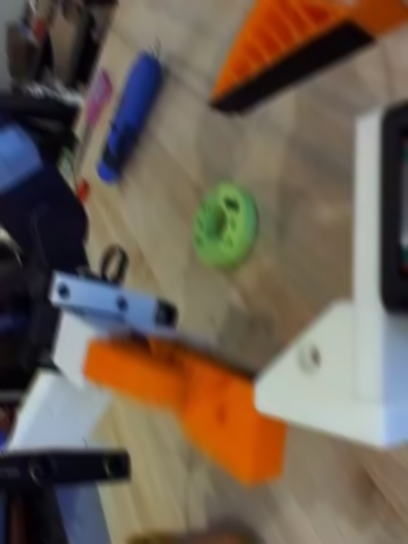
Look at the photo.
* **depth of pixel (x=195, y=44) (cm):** 59
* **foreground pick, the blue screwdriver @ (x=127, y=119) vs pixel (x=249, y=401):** pixel (x=249, y=401)
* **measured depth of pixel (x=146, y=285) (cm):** 59
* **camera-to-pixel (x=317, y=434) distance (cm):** 32
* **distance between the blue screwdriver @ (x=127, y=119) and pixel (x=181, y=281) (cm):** 29
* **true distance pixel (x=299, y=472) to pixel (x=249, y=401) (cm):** 22
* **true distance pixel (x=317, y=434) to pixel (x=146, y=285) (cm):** 34
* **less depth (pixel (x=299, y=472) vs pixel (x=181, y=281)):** pixel (x=299, y=472)
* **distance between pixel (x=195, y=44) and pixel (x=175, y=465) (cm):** 55
